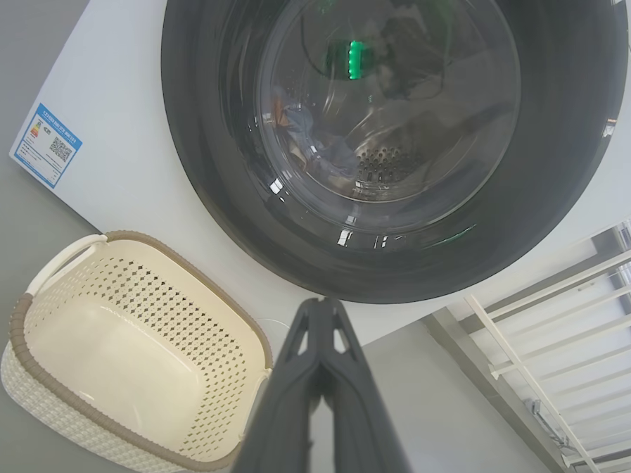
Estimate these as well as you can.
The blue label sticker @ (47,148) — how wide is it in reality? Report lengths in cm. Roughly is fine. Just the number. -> 7
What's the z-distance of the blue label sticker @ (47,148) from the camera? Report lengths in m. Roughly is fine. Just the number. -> 0.45
